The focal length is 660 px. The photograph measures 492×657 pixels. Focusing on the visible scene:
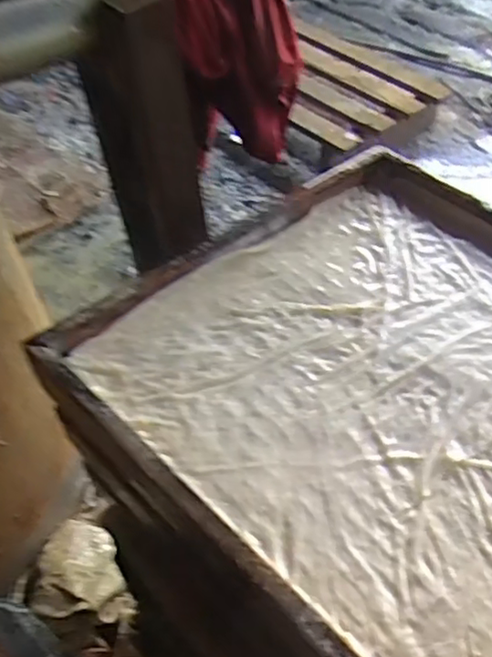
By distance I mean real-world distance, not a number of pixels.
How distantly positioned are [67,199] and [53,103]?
509mm

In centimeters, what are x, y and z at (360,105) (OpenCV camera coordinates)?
(33.8, -64.4, 194.0)

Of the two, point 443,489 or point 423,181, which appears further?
point 423,181

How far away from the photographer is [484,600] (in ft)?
1.546

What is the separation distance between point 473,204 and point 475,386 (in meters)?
0.294

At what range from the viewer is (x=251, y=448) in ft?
1.919

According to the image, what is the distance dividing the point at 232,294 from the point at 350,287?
130 millimetres

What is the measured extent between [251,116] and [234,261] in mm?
206

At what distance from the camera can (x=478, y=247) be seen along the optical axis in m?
0.772

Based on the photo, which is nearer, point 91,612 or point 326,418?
point 326,418

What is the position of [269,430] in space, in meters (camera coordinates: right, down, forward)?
(0.023, 0.094, 0.599)

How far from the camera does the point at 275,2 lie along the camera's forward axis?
765mm

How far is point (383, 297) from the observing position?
2.317 feet

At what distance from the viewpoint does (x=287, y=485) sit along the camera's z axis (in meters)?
0.556

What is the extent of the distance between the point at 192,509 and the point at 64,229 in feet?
4.611

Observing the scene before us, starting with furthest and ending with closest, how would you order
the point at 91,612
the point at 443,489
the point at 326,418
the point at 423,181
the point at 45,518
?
the point at 45,518 > the point at 91,612 > the point at 423,181 > the point at 326,418 > the point at 443,489

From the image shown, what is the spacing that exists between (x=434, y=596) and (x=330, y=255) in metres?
0.418

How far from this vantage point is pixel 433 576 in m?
0.488

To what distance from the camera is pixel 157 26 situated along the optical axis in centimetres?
71.1

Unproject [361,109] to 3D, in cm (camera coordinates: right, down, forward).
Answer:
(33.2, -61.6, 188.5)

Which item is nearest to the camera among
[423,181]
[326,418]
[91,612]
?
[326,418]

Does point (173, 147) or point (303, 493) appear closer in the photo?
point (303, 493)

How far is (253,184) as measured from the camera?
190.8 cm
